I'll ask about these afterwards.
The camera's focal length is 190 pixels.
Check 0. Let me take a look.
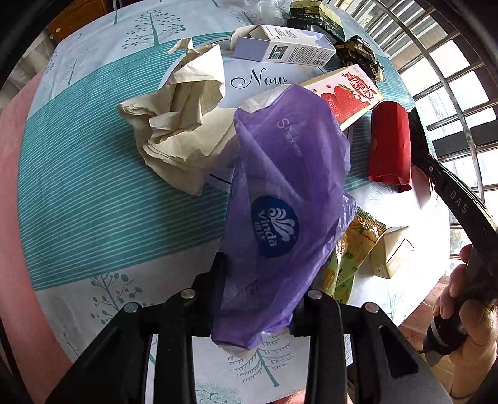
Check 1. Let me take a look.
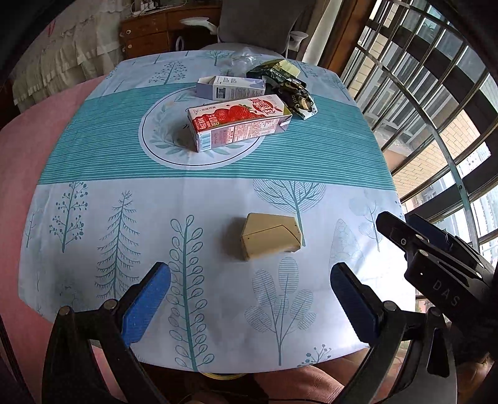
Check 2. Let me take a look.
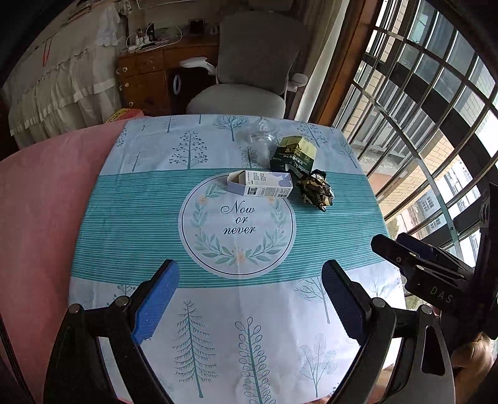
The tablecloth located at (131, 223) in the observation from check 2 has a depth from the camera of 29 centimeters.
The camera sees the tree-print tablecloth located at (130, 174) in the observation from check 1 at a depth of 21 centimeters.
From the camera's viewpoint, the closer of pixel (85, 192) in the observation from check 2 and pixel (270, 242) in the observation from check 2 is pixel (270, 242) in the observation from check 2.
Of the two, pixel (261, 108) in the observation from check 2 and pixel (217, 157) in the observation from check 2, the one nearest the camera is pixel (217, 157) in the observation from check 2.
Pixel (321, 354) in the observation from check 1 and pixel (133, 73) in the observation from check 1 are 63 centimeters apart.
